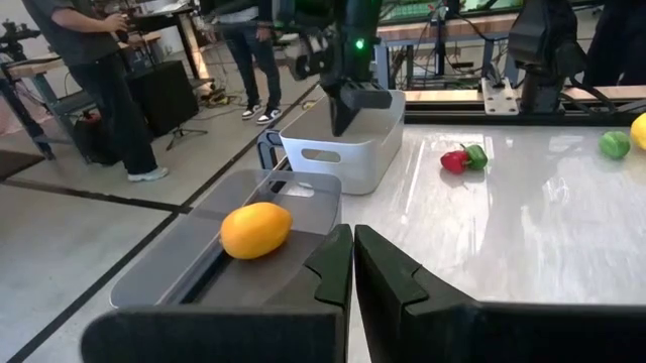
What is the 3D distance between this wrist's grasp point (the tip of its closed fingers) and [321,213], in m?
0.257

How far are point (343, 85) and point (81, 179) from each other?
2964 mm

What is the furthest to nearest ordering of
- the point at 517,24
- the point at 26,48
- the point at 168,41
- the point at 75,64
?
the point at 168,41
the point at 26,48
the point at 75,64
the point at 517,24

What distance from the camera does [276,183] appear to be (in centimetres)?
38.5

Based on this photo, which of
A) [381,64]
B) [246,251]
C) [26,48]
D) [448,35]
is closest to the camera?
[246,251]

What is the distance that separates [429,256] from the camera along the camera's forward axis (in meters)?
0.335

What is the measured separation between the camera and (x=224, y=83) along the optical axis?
159.20 inches

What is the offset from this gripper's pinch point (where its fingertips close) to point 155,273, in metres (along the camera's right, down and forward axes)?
(-0.158, 0.059, 0.175)

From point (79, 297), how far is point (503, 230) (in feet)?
6.058

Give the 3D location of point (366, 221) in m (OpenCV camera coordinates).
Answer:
(0.050, 0.045, 0.394)

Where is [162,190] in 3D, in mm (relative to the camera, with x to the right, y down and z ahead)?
(-1141, 40, 2278)

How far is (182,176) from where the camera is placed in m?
2.394

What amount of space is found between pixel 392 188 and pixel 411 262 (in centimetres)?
37.2

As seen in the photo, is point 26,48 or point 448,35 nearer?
point 448,35

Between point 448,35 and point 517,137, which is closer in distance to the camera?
point 517,137

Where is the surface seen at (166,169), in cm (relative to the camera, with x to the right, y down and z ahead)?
(-120.6, -10.9, 246.9)

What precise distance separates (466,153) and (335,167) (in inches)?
7.36

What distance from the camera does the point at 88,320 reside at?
139.9 cm

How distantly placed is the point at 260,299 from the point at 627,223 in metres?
0.379

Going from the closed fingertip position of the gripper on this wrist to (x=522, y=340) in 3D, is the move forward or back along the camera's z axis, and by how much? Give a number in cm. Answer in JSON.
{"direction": "back", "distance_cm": 7.4}

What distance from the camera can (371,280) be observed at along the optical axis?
0.079 metres

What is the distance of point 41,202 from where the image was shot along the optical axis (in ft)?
7.801

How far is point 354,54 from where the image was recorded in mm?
395

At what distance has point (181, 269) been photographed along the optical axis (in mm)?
314

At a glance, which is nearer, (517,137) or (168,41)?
(517,137)

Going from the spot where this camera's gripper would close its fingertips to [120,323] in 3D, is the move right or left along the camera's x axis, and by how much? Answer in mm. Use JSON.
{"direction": "left", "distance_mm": 32}

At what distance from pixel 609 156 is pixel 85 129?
317.7 centimetres
